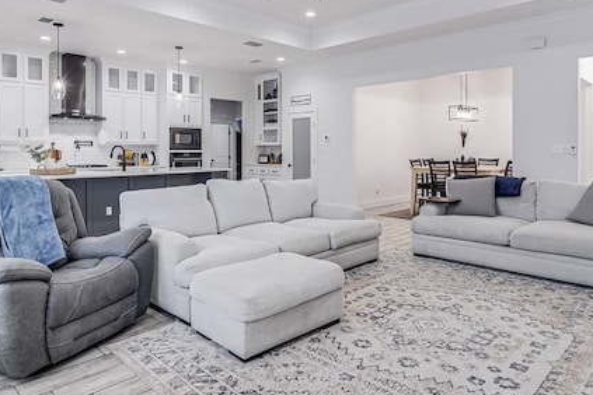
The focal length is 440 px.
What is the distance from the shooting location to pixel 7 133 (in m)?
6.74

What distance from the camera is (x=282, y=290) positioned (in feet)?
8.78

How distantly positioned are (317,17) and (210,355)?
5219 mm

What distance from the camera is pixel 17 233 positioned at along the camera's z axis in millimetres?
2817

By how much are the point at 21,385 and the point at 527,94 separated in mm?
5964

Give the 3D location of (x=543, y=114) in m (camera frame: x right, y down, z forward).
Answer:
(3.17, -1.08, 5.52)

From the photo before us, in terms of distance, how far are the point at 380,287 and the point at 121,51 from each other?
5819mm

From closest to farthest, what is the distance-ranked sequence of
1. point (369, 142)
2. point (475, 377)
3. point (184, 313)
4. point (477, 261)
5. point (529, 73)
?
1. point (475, 377)
2. point (184, 313)
3. point (477, 261)
4. point (529, 73)
5. point (369, 142)

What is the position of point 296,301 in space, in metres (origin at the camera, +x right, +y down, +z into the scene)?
(0.00, 0.63, 2.74)

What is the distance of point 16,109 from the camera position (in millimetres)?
6785

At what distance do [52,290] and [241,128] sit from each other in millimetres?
7449

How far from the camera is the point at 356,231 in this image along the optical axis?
176 inches

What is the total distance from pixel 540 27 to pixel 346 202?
159 inches

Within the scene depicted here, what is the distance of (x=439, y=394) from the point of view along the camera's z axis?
7.36 ft

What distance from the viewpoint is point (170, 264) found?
3209 mm

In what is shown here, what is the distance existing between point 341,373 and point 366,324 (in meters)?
0.70

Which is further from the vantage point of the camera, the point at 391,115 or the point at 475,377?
the point at 391,115

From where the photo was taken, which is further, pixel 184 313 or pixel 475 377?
pixel 184 313

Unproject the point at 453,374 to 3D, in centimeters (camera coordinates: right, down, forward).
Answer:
(85, 94, 242)

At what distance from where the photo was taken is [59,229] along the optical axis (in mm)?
3156

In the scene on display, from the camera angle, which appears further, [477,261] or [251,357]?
[477,261]

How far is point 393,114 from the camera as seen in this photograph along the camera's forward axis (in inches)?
369

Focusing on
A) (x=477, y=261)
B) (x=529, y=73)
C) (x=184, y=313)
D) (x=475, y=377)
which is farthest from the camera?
(x=529, y=73)
